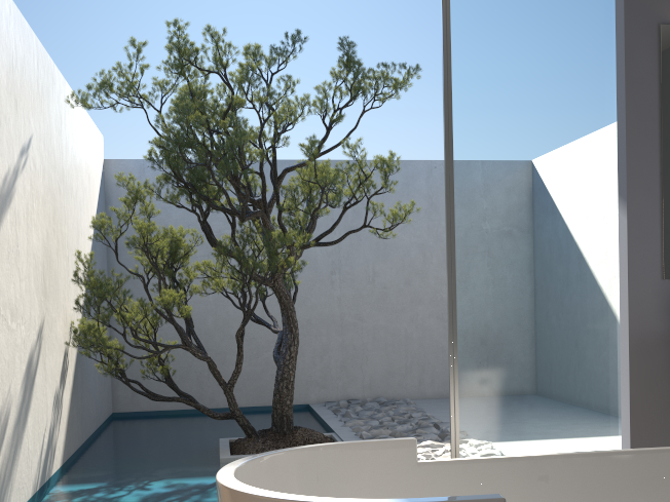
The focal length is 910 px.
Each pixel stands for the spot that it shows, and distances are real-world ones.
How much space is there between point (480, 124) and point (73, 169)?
4.40 m

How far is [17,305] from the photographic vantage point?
5.42 meters

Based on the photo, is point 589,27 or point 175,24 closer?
point 589,27

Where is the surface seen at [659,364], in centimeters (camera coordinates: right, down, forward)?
(163, 57, 448)

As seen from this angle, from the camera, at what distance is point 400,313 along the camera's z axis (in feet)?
34.1

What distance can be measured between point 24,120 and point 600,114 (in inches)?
138

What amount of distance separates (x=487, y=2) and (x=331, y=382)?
6327mm

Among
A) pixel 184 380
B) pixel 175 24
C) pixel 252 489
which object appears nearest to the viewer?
pixel 252 489

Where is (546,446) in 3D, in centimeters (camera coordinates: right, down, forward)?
(107, 99, 450)

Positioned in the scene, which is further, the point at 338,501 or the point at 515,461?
the point at 515,461

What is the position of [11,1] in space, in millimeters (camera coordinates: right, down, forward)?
(-1921, -1476, 5681)

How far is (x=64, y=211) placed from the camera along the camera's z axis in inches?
286

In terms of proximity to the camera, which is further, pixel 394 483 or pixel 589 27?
pixel 589 27

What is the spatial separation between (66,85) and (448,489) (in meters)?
5.92

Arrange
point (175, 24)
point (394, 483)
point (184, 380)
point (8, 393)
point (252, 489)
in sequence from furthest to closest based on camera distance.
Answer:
point (184, 380) > point (175, 24) > point (8, 393) > point (394, 483) > point (252, 489)

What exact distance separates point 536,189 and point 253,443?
3.55 m

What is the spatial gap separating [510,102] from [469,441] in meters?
1.71

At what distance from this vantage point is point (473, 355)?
4479 mm

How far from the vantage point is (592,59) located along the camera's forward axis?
4651mm

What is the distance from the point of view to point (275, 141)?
6.71 metres

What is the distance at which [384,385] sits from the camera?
33.9ft

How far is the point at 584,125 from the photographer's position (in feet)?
15.2

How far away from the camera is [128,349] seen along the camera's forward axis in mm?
9990
